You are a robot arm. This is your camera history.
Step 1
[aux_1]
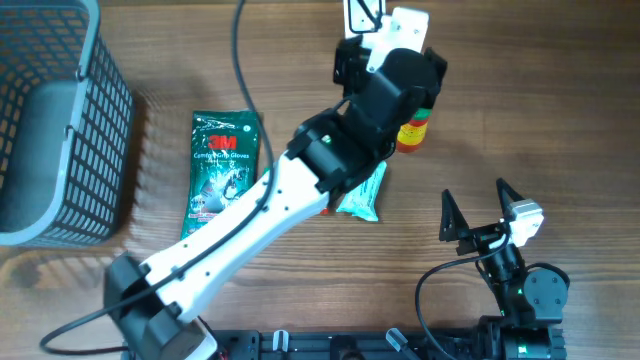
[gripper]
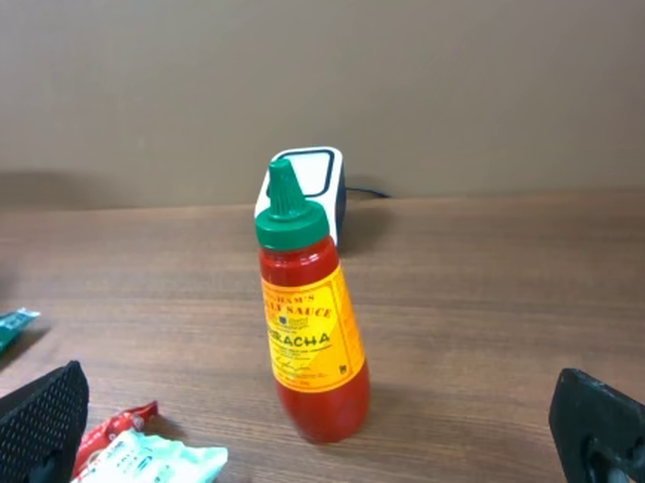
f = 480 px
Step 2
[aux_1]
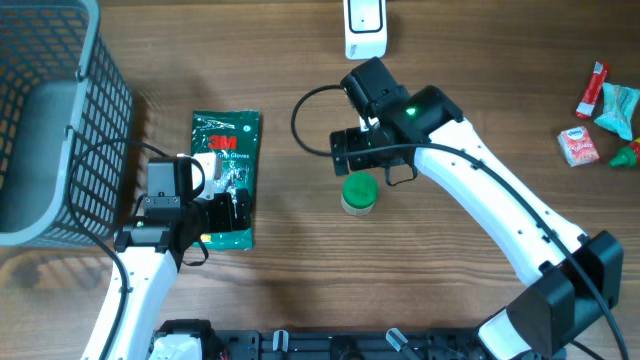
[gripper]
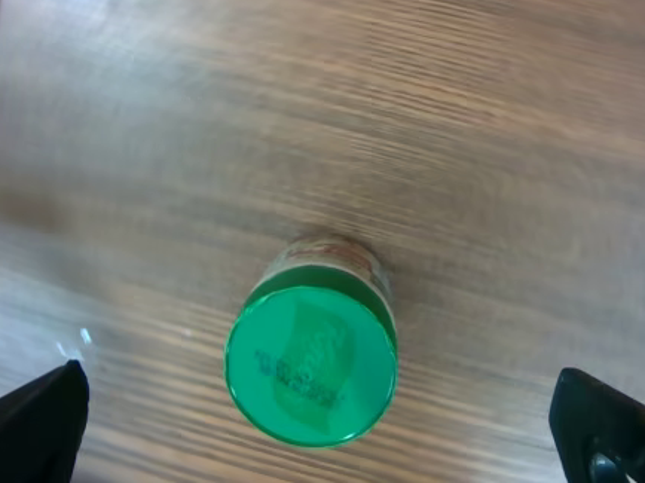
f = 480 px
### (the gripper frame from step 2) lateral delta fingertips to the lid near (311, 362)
About 0.3 centimetres to the left, I think.

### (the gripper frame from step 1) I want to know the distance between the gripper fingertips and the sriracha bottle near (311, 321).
It measures 17.6 centimetres.

